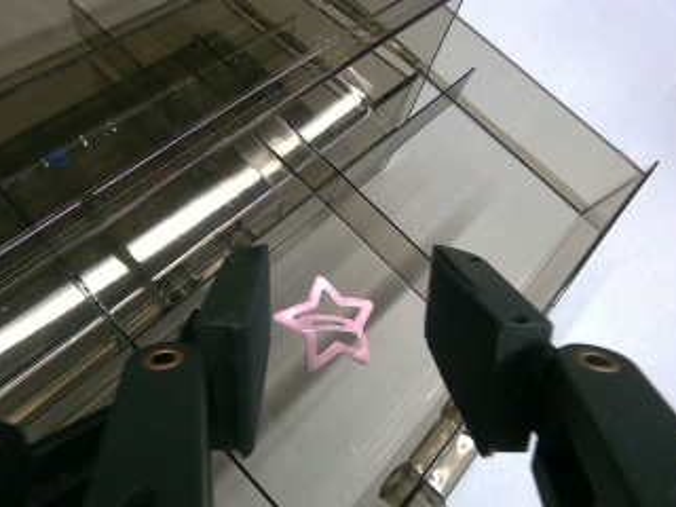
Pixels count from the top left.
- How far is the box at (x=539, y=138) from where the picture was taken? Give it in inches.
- 6.5 inches
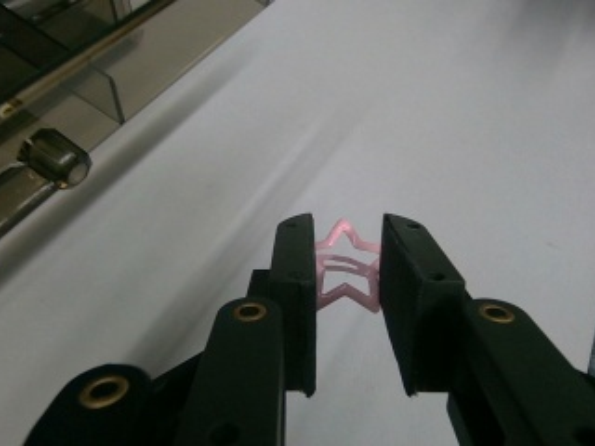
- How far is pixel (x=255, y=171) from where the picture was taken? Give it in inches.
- 7.7 inches
